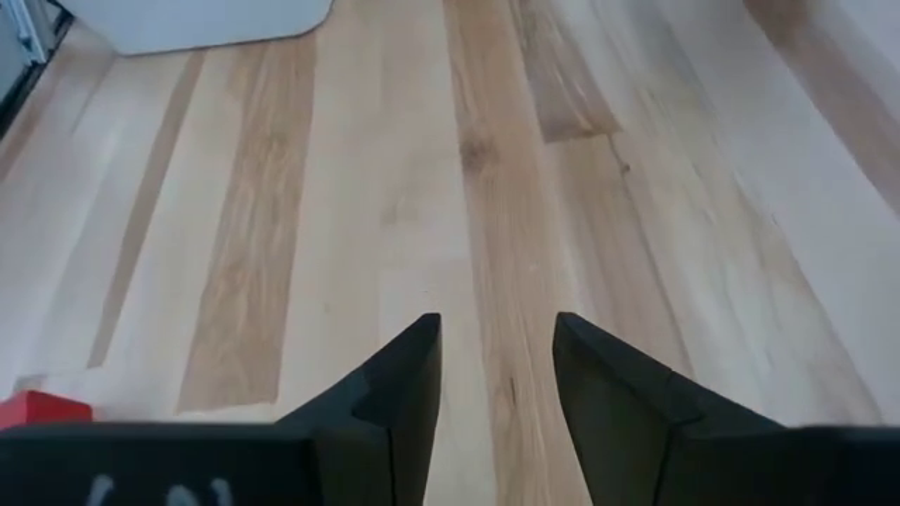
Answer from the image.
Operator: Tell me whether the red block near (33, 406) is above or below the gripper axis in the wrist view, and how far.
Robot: 61 millimetres down
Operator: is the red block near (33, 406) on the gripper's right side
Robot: no
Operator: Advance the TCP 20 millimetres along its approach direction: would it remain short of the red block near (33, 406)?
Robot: yes
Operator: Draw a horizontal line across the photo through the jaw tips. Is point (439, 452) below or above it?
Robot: below
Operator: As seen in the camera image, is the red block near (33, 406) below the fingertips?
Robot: yes
